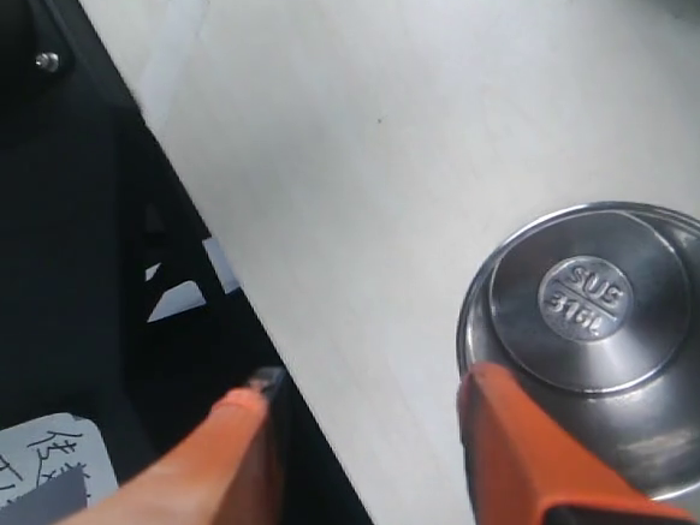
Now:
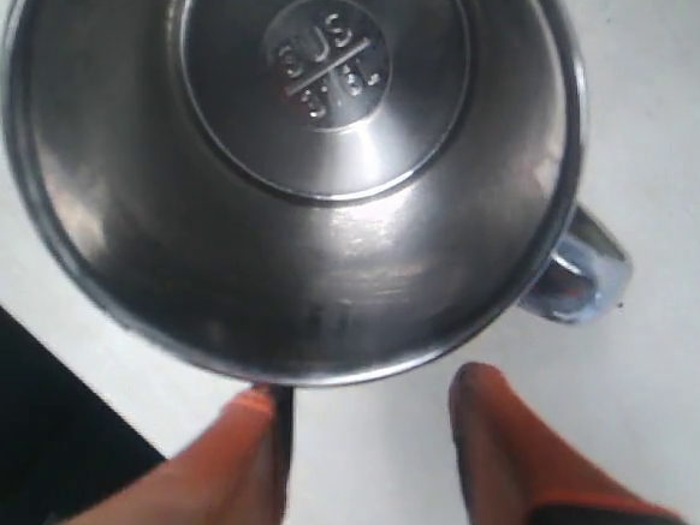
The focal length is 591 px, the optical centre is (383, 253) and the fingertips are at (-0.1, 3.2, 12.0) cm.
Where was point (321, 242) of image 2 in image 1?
[587, 422]
